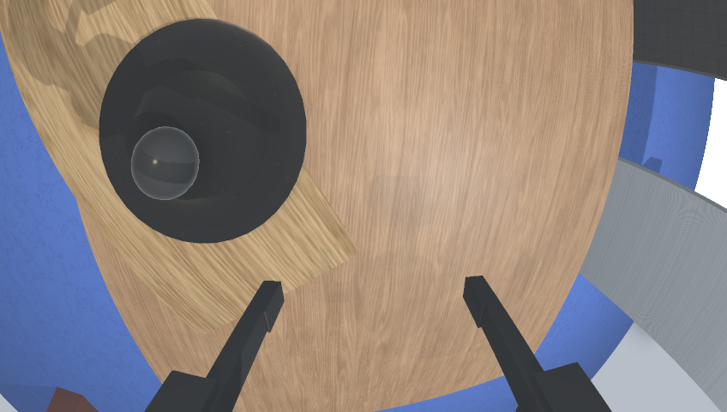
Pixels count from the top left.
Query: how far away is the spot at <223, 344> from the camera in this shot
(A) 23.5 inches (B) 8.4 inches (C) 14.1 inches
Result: C
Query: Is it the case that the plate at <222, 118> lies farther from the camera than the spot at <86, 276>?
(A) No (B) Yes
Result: A
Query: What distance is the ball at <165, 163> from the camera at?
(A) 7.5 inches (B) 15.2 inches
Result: A
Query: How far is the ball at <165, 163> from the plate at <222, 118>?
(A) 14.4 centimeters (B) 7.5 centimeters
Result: B
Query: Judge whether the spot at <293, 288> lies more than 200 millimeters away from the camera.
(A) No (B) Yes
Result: B
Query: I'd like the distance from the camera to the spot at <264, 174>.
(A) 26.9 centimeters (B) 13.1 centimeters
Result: A
